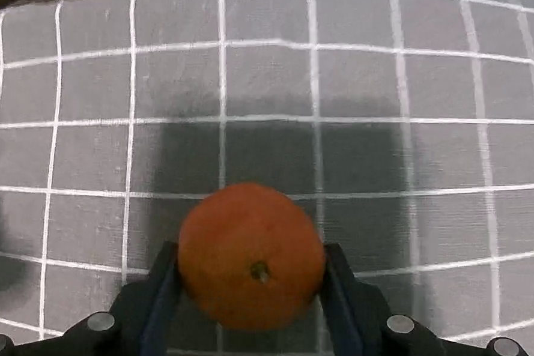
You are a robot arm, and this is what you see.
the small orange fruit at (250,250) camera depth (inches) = 3.6
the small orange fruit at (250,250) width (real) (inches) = 1.5
